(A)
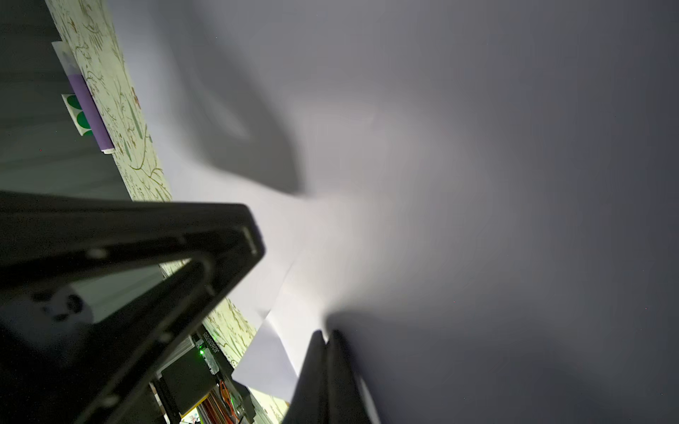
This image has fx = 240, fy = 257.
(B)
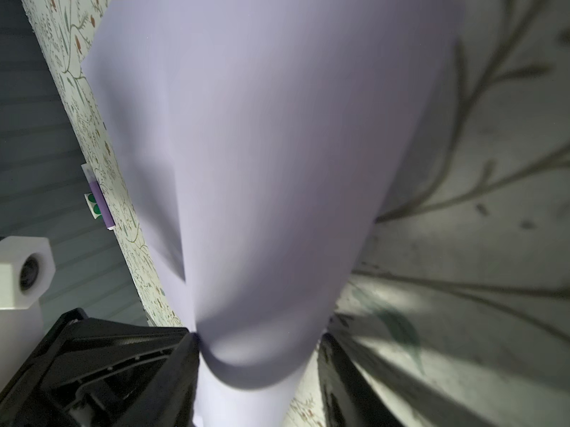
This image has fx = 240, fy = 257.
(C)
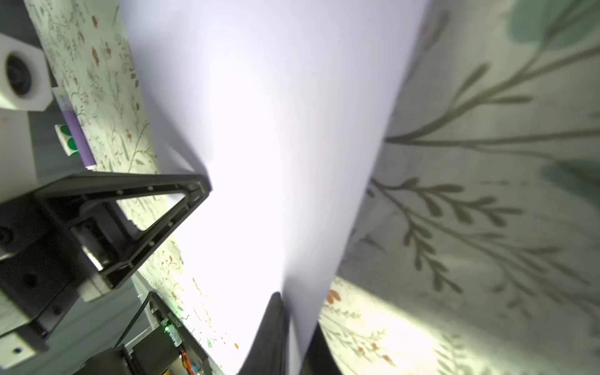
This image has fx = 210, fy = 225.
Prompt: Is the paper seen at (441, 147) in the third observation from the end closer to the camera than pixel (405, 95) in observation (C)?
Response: Yep.

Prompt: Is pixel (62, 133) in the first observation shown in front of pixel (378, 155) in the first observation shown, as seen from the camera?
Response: Nope.

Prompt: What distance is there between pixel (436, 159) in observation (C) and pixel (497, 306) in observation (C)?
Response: 4.8cm.

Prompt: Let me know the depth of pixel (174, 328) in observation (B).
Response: 16.4cm.

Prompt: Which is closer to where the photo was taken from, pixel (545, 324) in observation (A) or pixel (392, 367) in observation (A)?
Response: Pixel (545, 324) in observation (A).

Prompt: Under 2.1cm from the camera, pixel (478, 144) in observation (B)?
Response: Nope.

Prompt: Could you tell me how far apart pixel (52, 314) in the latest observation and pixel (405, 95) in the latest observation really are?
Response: 17.7cm.

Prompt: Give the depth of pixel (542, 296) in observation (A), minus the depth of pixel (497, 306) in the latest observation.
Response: -2.5cm.

